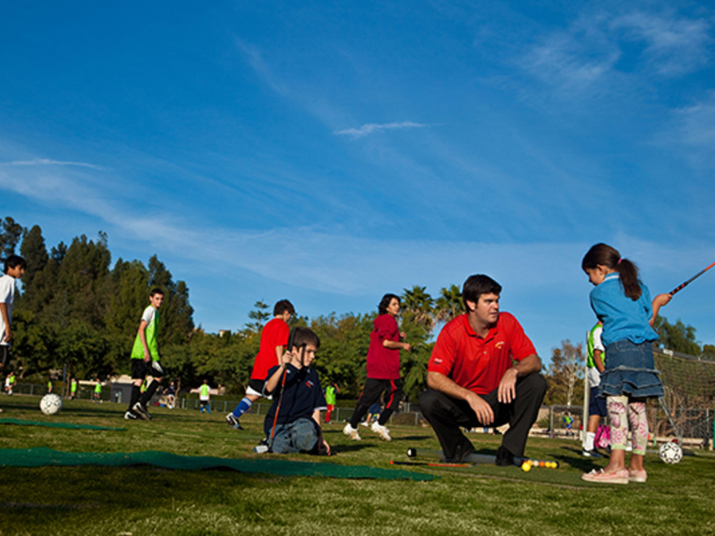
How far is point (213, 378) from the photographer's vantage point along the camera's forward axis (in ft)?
225

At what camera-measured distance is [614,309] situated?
212 inches

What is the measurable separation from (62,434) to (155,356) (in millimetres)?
4661

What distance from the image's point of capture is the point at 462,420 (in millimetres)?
5557

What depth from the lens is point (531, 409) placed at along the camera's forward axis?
5.31 metres

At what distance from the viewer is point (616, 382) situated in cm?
528

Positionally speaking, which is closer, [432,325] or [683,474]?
[683,474]

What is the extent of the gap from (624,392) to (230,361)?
56.5 meters

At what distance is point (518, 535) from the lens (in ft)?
8.39

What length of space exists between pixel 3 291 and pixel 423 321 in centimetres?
4327

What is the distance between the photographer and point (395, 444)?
8.64m

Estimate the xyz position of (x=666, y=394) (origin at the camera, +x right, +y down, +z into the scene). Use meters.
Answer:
(7.87, 3.24, 15.82)

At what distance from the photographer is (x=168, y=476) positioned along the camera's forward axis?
3.50 meters

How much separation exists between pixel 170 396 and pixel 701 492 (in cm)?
3509

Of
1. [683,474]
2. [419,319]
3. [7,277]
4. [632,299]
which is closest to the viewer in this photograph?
[632,299]

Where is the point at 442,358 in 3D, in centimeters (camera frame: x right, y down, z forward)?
(74, 78, 538)

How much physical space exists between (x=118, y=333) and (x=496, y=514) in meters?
82.5

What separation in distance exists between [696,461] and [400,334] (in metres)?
4.75

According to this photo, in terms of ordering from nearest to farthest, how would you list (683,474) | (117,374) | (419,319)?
(683,474) < (419,319) < (117,374)

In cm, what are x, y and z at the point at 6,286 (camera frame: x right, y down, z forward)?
(-492, 26, 876)

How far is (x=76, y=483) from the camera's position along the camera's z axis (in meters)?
2.99

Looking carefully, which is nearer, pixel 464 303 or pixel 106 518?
pixel 106 518

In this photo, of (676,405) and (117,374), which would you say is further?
(117,374)
